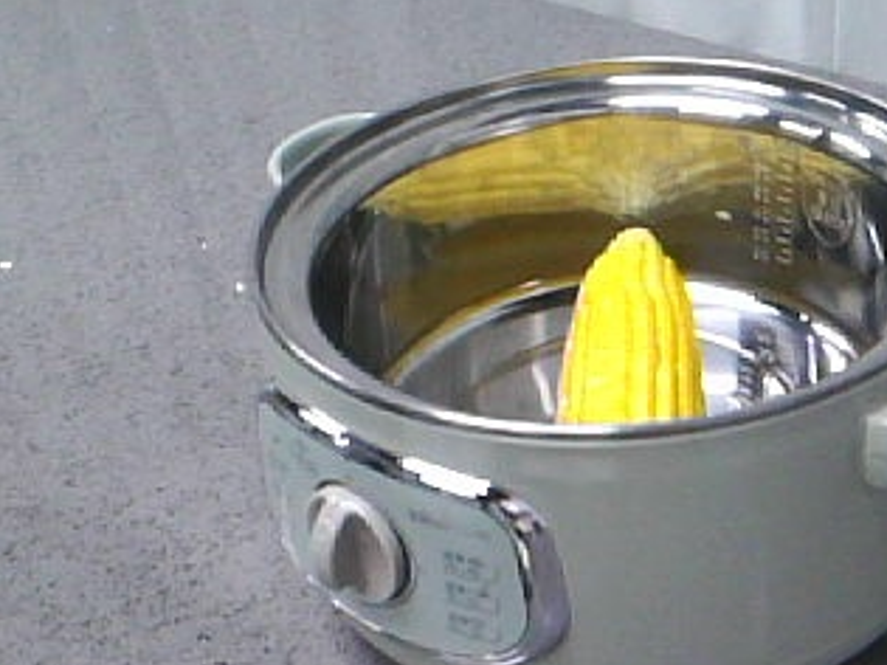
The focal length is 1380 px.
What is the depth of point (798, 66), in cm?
85.4
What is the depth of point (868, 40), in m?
0.812
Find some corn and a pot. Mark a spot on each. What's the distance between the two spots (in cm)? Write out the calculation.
Corn: at (632, 370), depth ≈ 45.8 cm
Pot: at (682, 567), depth ≈ 39.0 cm
Gap in the image plane ≈ 6.1 cm
Depth gap = 45.8 - 39.0 = 6.8 cm
Total distance = sqrt(gap in the image plane^2 + depth gap^2) = sqrt(6.1^2 + 6.8^2) = 9.1 cm
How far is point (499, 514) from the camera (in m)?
0.378
